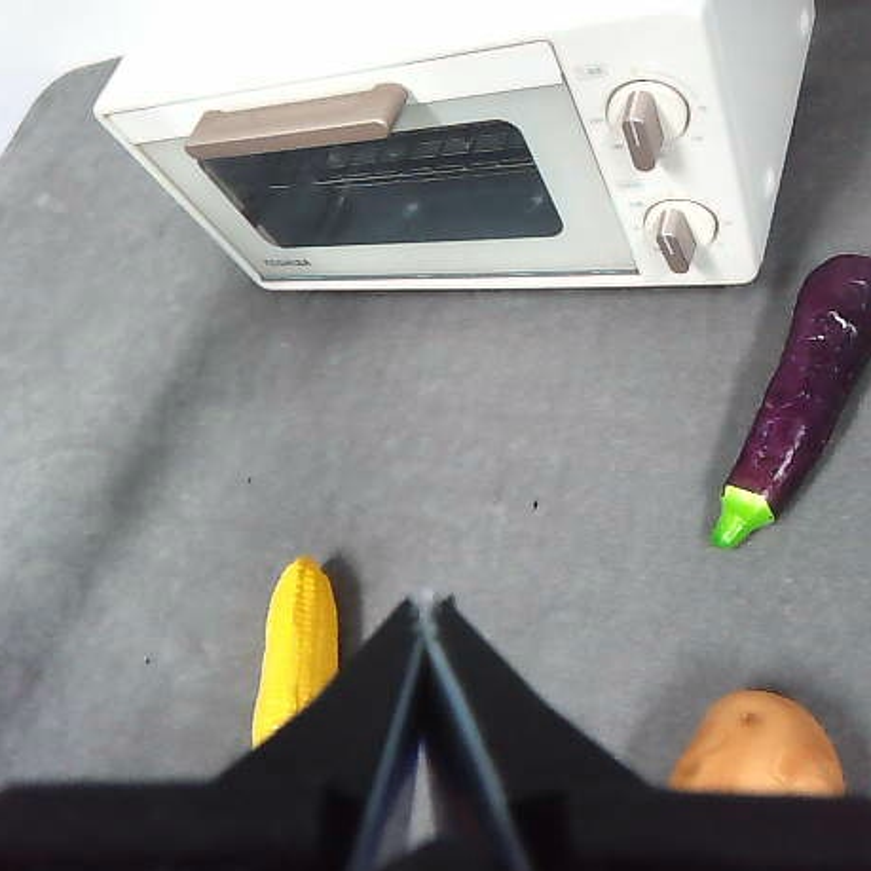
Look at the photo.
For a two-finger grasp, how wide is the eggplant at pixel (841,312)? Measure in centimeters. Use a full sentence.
The estimated width of the eggplant at pixel (841,312) is 4 cm.

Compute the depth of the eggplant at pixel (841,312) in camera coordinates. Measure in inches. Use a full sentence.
The camera sees the eggplant at pixel (841,312) at a depth of 17 in.

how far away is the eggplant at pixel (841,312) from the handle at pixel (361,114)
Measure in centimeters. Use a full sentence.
The handle at pixel (361,114) and the eggplant at pixel (841,312) are 25 cm apart.

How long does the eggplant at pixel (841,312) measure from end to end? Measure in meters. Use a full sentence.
Physically, the eggplant at pixel (841,312) is about 0.15 m in length.

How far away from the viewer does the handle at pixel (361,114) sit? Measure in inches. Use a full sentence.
The estimated depth of the handle at pixel (361,114) from the camera is 16 in.

